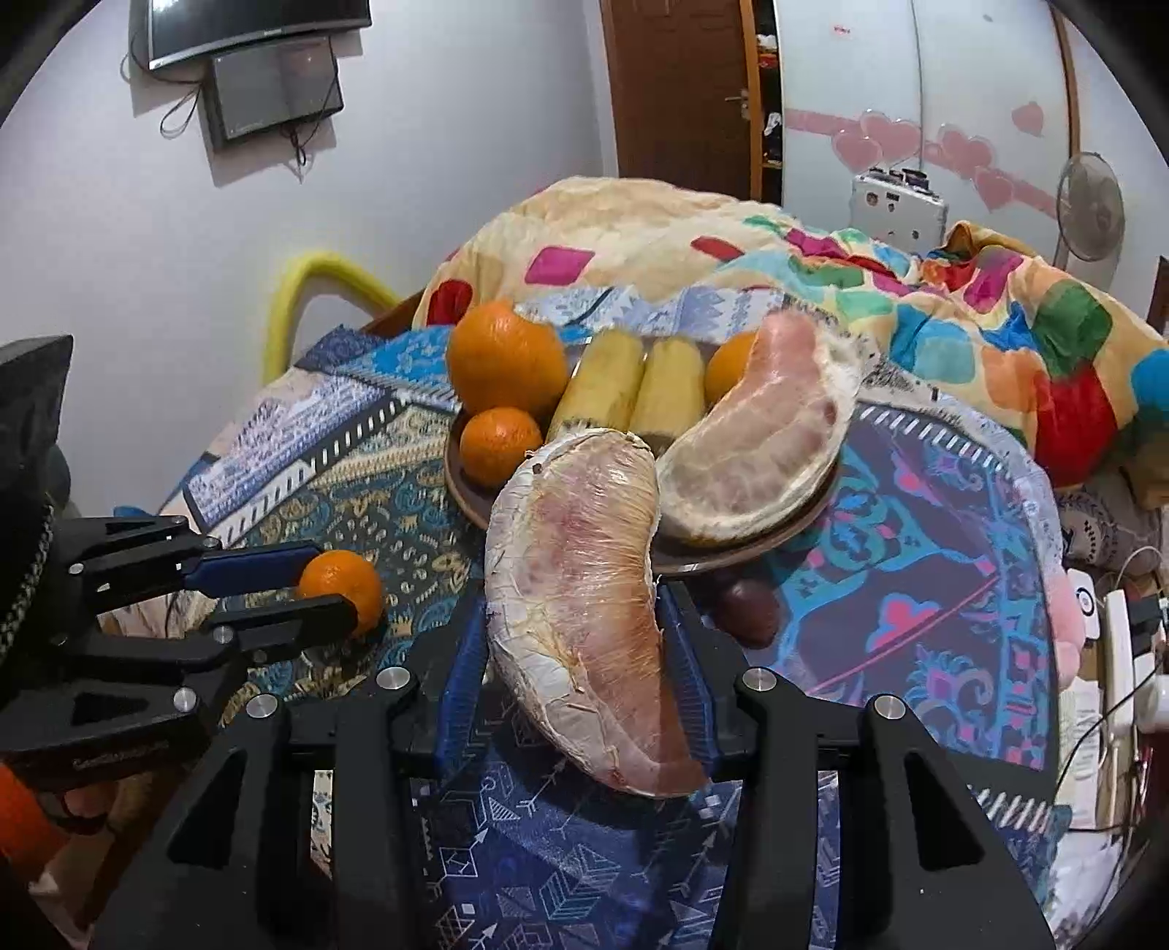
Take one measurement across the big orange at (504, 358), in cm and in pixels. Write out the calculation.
Physical span ≈ 5.9 cm
Edges: (446, 354), (567, 363)
Span in the image = √((567 - 446)² + (363 - 354)²) = 121 px
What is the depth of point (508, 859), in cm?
9.4
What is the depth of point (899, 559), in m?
0.159
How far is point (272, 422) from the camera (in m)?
0.310
